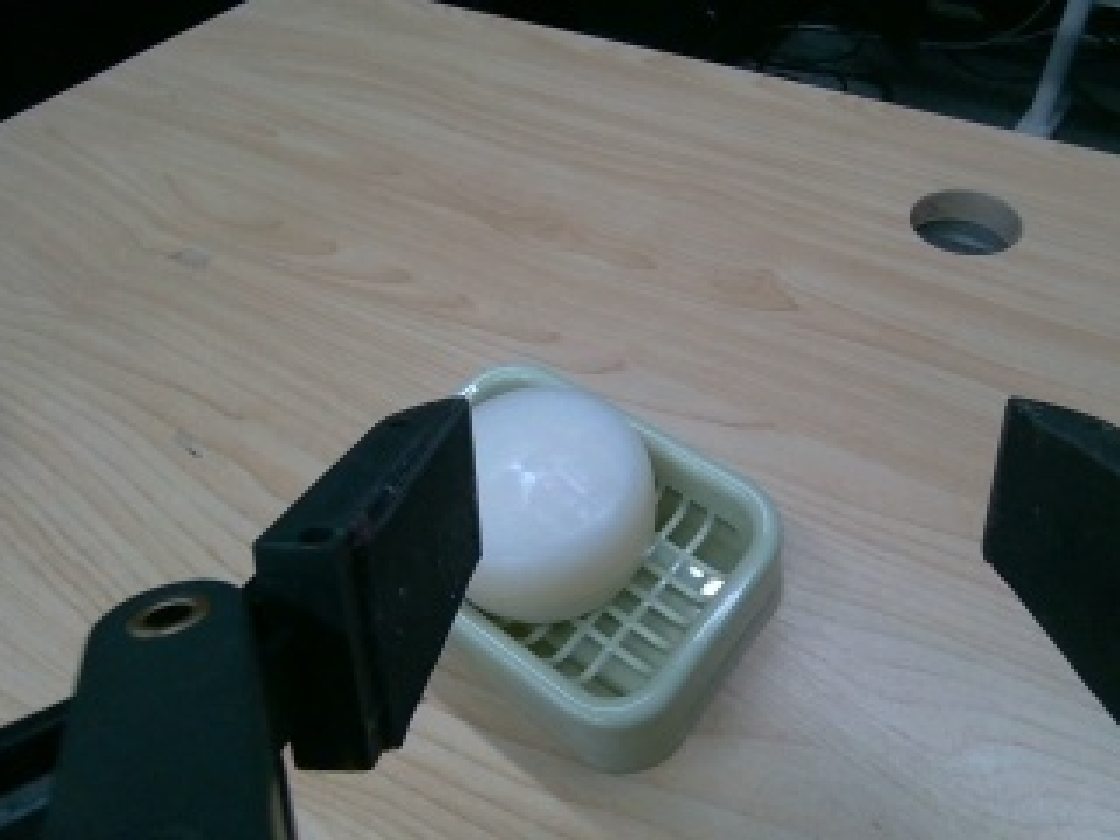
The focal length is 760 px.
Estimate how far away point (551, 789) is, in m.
0.206
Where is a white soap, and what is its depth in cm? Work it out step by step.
Location: (565, 491)
Edges: (560, 618), (565, 391)
Size in the image = sqrt((565 - 560)^2 + (618 - 391)^2) = 227 px
Real size ≈ 6.5 cm
Depth = focal length * real size / size in the image = 760 * 6.5 / 227 = 21.8 cm
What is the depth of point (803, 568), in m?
0.243
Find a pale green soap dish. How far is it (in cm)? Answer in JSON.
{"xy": [614, 673], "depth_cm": 20.9}
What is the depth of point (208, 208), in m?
0.394
